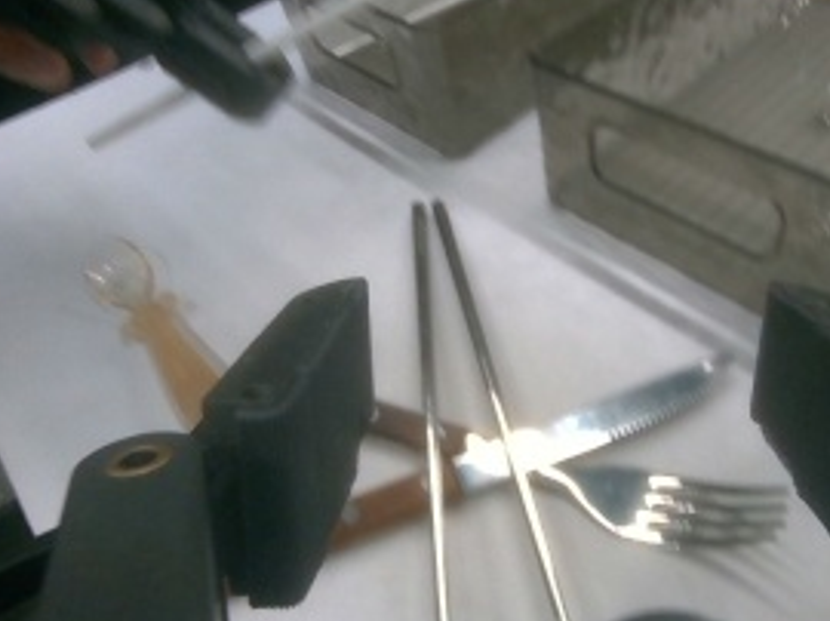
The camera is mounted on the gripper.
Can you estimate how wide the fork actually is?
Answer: 2.2 cm
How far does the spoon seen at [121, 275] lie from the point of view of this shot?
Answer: 32.0 cm
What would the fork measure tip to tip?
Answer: 6.7 cm
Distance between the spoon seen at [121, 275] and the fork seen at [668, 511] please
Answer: 27.1 cm
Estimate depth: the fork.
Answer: 21.3 cm
